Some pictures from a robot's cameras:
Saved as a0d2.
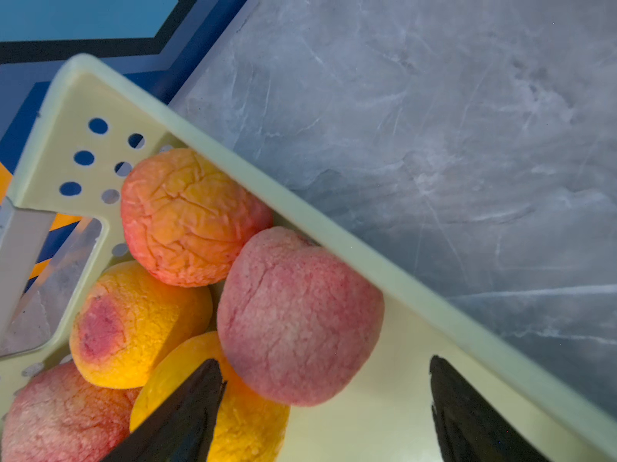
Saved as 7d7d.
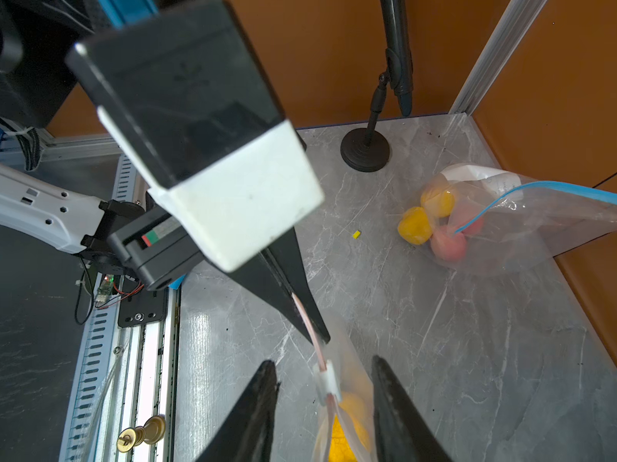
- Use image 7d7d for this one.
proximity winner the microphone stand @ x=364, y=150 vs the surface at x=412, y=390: surface at x=412, y=390
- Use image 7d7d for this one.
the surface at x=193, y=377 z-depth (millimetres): 415
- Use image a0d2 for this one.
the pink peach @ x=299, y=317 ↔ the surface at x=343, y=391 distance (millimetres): 74
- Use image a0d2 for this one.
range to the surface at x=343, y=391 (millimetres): 135
